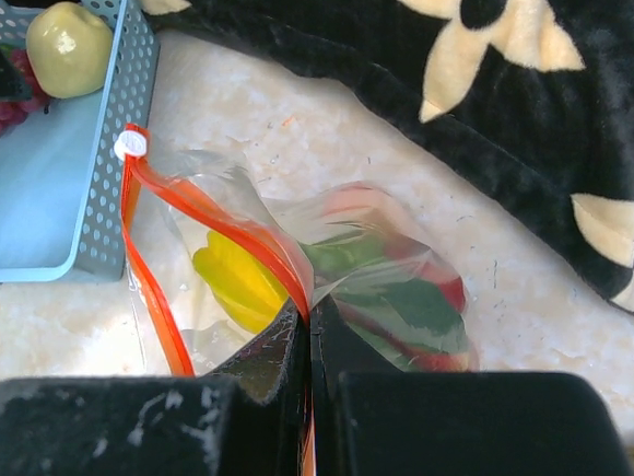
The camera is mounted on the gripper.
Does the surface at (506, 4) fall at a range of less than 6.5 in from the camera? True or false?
False
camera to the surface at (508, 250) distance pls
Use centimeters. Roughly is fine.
37 cm
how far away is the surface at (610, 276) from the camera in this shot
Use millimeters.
291 mm
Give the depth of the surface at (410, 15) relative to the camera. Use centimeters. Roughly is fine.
29 cm
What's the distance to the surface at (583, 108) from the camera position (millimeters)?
271 mm
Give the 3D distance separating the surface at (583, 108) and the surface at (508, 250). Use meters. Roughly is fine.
0.14 m
